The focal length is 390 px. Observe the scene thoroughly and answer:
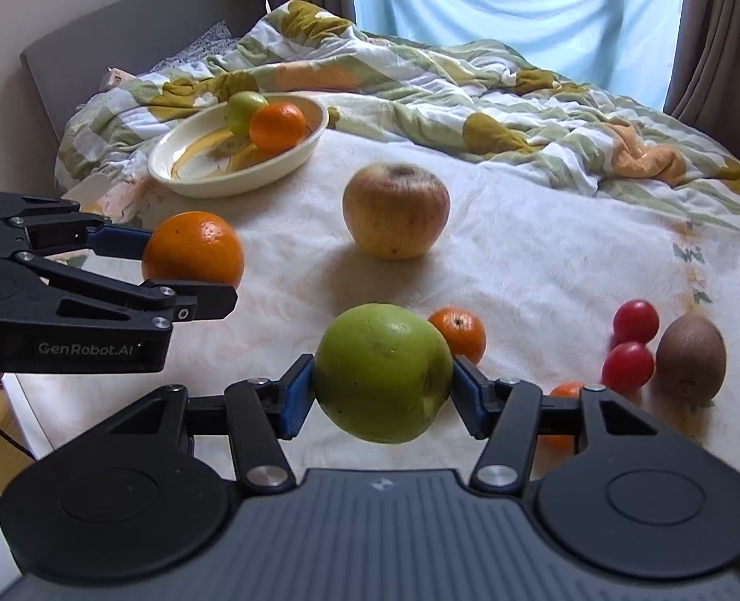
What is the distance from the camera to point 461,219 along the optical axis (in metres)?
0.29

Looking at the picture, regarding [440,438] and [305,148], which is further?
[305,148]

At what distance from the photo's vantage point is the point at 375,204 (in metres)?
0.23

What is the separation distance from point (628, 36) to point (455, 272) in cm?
135.1

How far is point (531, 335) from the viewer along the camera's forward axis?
22.1 cm

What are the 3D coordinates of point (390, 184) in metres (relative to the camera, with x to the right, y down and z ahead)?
(0.012, -0.070, 0.228)

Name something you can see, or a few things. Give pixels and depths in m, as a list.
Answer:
- green apple (382, 371): 0.111 m
- kiwi (690, 364): 0.161 m

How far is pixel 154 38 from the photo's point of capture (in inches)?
38.51

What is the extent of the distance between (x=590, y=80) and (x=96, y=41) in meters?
1.71

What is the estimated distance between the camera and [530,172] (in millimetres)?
517

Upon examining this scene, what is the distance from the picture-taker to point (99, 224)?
0.17 meters

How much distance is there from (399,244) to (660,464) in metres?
0.20

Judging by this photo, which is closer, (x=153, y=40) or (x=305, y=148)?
(x=305, y=148)

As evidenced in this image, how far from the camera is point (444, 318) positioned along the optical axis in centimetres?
20.2

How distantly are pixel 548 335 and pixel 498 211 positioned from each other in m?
0.12

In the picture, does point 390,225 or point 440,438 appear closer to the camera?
point 440,438

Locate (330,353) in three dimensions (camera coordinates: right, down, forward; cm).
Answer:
(-1.2, 1.6, 11.8)

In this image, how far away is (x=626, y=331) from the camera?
201mm
